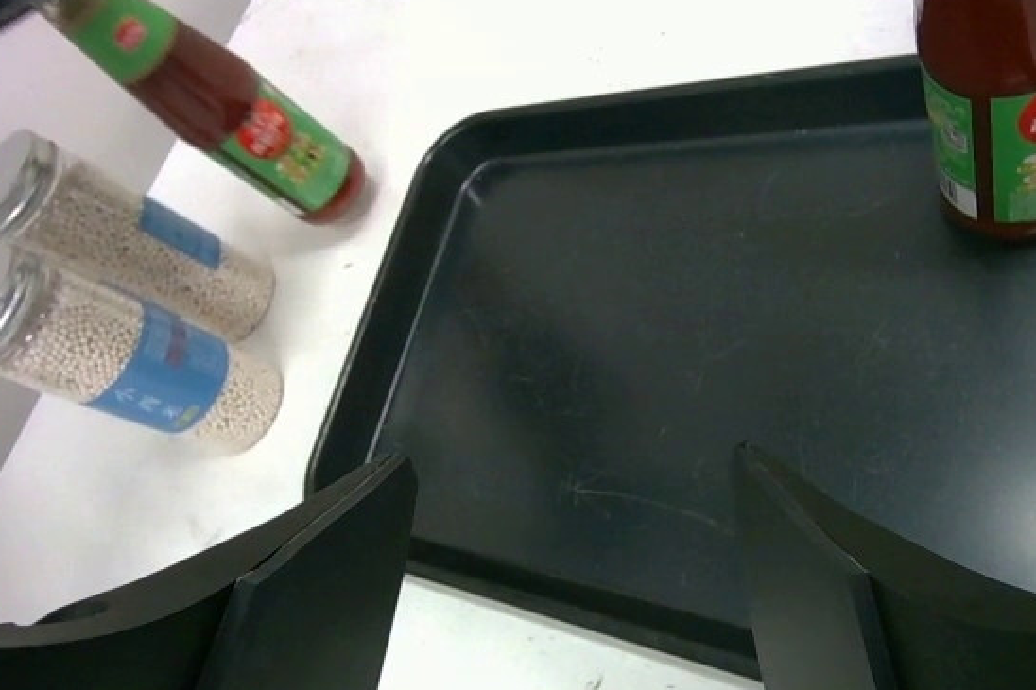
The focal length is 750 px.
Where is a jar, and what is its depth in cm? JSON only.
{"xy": [69, 337], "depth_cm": 34.0}
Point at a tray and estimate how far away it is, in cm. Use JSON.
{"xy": [632, 284], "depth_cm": 34.4}
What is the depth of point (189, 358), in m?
0.388
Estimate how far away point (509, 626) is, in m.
0.309
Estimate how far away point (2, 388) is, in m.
0.612
